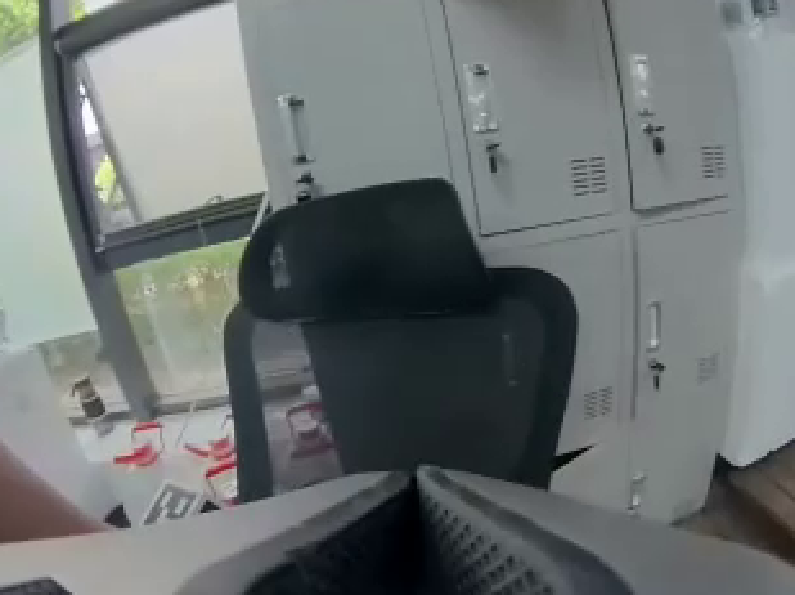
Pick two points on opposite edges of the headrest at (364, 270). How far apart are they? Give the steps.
True size ≈ 17.2 cm
Edges: (359, 191), (367, 317)
Size in the image = √((367 - 359)² + (317 - 191)²) = 126 px
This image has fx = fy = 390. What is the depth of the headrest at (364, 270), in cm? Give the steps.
Depth = focal length × true size / size in the image = 390 × 17.2 / 126 = 53.2 cm
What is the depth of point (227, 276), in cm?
138.3
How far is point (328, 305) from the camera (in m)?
0.543
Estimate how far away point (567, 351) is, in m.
0.445
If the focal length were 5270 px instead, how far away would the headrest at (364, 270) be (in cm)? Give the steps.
Depth = focal length × true size / size in the image = 5270 × 17.2 / 126 = 719.4 cm
